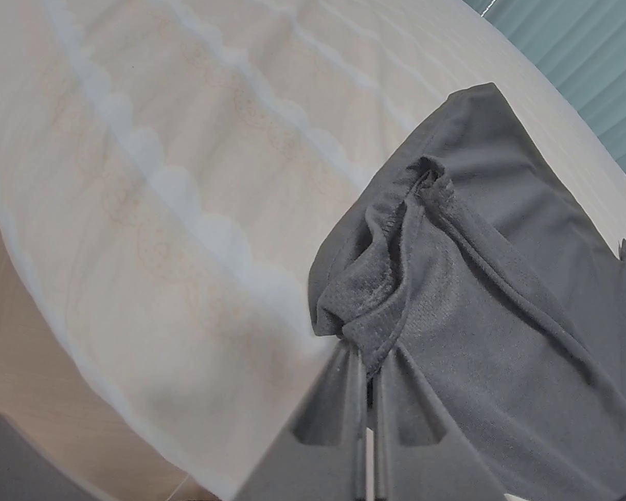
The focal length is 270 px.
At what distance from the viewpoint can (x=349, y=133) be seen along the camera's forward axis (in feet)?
0.49

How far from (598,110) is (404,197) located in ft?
5.84

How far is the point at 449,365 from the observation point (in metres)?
0.12

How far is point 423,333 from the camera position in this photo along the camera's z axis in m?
0.11

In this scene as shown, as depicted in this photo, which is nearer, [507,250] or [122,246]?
[122,246]

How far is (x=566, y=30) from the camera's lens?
2.158 feet

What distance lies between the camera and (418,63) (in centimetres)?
22.0

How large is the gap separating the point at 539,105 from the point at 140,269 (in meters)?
0.65

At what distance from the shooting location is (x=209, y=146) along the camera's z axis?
0.12 meters

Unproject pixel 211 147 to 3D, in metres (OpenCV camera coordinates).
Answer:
(-0.048, -0.045, 0.116)

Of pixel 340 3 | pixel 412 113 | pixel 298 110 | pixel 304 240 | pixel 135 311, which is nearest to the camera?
pixel 135 311

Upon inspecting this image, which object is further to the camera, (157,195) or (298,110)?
(298,110)

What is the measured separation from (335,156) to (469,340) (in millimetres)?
121

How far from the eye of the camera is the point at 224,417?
87mm

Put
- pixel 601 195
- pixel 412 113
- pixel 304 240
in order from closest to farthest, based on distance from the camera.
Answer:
1. pixel 304 240
2. pixel 412 113
3. pixel 601 195

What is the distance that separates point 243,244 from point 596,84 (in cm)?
182.6

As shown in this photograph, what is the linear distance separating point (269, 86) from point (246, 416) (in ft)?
0.53

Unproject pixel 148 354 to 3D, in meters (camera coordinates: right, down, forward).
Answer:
(-0.057, 0.036, 0.086)

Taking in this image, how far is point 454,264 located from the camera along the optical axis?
0.13 metres

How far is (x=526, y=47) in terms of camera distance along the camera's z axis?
0.86 metres

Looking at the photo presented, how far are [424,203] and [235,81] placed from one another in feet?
0.43

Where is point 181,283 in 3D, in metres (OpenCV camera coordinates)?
(-0.047, 0.013, 0.095)

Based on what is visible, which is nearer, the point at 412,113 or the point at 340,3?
the point at 412,113
